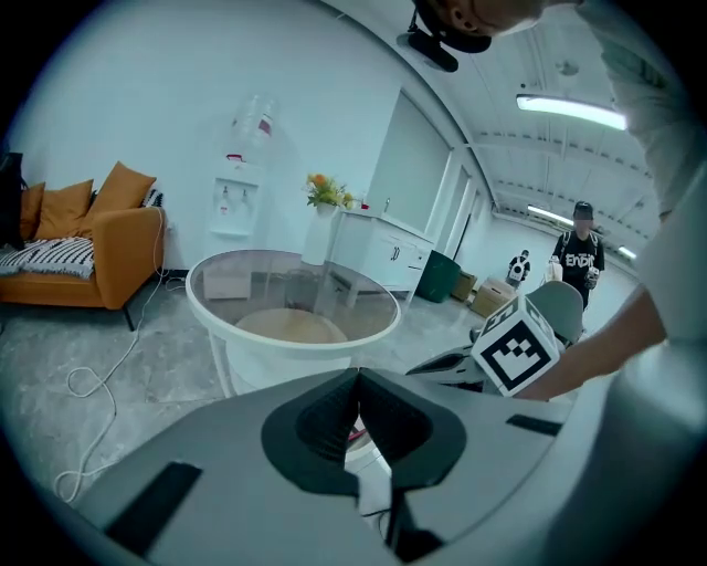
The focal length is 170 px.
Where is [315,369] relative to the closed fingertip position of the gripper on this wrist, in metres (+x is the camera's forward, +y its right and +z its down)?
(0.365, -0.136, 0.210)

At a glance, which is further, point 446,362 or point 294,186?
point 294,186

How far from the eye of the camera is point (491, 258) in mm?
4053

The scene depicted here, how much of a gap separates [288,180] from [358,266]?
2.865 ft

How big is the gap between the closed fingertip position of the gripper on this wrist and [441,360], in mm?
178

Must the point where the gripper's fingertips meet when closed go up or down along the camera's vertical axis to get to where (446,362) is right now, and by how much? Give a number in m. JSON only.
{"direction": "down", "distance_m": 0.064}

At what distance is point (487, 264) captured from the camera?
411.7 cm

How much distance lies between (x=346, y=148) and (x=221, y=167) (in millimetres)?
1045

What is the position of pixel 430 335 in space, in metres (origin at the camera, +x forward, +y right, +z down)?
(1.336, 0.629, 0.438)

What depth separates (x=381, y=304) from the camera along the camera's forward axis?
0.489 m

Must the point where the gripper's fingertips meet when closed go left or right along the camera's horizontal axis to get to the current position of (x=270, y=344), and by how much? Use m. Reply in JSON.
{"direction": "left", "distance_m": 0.127}

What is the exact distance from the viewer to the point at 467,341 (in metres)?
1.420

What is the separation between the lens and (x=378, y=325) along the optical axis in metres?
0.366

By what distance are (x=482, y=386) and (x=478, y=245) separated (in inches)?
211.73

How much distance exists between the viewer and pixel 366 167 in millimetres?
1420

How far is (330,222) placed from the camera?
62.0 cm

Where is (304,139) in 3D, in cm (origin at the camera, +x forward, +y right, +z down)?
(102.5, -40.7, -112.4)

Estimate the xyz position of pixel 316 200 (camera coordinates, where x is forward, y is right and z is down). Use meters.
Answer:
(0.558, -0.146, -0.304)

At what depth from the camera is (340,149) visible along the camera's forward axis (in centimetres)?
121.4

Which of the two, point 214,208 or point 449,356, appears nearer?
point 449,356

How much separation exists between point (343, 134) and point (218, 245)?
1.327 meters

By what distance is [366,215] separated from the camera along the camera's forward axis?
1.232 metres

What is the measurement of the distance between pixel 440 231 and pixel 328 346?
2.967 m

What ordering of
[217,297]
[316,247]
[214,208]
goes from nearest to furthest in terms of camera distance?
[217,297] < [316,247] < [214,208]

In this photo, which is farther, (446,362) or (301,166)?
(301,166)

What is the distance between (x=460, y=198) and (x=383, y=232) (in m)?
2.916

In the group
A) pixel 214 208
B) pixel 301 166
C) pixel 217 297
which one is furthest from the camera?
pixel 301 166
